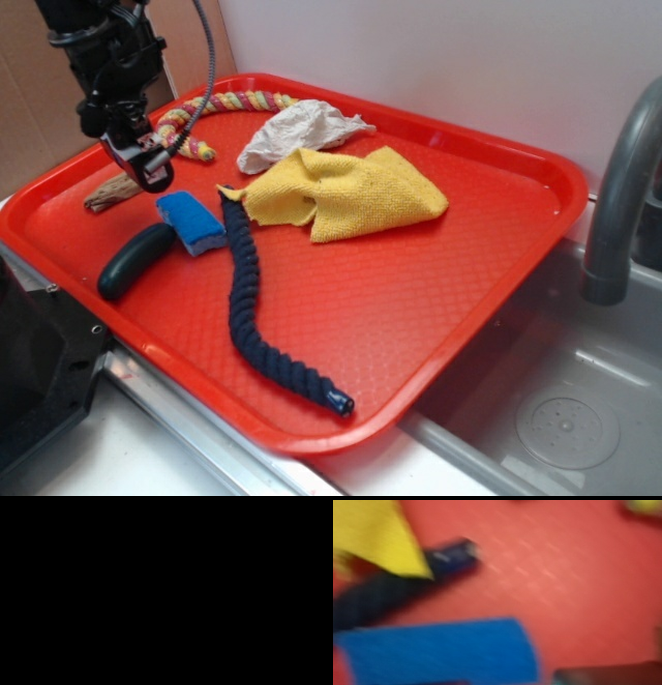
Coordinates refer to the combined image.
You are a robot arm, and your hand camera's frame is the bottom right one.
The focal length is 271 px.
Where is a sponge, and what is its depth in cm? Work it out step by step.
Pixel: (438, 654)
Edge pixels: (349, 664), (535, 650)
Size in pixels = sqrt((535 - 349)^2 + (664 - 650)^2) = 187 px
Physical size: about 7.1 cm
Distance from the camera = focal length * physical size / size in pixels = 271 * 7.1 / 187 = 10.3 cm
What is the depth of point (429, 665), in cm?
9.9
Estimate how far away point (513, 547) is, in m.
0.118
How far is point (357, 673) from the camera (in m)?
0.099
